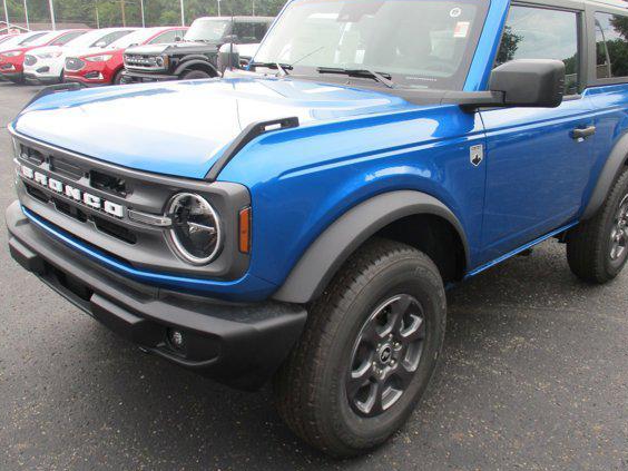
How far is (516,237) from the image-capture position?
3.14m

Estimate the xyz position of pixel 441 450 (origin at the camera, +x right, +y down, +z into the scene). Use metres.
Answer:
(0.53, 0.89, 2.46)

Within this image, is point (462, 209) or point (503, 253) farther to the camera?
point (503, 253)

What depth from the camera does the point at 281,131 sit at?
1.96 metres

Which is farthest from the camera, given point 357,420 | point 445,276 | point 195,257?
point 445,276

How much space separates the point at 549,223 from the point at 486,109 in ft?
3.27

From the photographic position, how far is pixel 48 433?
8.31 feet

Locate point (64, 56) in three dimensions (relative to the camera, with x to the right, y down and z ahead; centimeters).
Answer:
(-668, -480, 1586)

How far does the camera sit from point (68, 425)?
259cm

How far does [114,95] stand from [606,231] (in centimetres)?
309

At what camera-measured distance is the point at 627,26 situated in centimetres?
406

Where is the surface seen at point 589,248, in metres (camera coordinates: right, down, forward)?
(1.80, 0.09, 3.87)

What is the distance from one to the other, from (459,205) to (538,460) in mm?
1088

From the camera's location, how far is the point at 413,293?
7.94 feet

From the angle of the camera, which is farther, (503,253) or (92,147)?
(503,253)

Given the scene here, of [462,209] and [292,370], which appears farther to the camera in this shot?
[462,209]

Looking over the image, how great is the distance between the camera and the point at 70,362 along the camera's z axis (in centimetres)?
307

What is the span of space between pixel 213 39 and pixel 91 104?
11163 mm

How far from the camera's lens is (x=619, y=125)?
3.75 meters

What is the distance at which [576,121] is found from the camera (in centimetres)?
329

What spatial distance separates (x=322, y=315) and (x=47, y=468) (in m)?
1.25

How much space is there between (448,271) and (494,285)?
1406 millimetres

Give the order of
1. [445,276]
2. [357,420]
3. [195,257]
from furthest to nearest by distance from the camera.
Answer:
[445,276]
[357,420]
[195,257]
